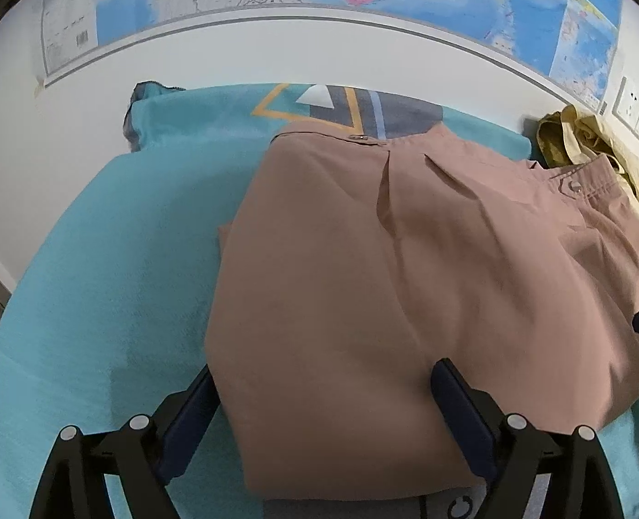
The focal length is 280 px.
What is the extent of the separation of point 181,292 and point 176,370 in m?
0.047

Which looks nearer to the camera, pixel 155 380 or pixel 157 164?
pixel 155 380

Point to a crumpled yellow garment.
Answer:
[619,150]

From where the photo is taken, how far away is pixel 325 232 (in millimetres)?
127

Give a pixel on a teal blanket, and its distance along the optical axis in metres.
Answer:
(95,293), 0.140 metres

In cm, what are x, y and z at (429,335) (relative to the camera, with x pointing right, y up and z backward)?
(4.5, -3.0, -10.6)

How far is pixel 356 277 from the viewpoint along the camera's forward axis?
0.374 ft

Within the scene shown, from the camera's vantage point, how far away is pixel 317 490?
7.2 centimetres

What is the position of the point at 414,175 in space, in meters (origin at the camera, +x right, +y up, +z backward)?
(0.056, 0.051, -0.157)

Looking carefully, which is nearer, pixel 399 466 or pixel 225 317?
pixel 399 466

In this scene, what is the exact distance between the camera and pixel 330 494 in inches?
2.84

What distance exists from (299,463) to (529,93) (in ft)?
1.551

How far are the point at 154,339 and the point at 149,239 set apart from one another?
8.2 cm

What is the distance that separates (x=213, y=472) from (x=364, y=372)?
0.250ft

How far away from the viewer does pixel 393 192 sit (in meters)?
0.150

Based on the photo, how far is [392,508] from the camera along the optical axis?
0.249 feet

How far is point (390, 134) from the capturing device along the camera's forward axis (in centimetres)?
32.6

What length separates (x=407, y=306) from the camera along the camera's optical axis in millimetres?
113

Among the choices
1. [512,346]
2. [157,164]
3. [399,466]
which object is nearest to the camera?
[399,466]
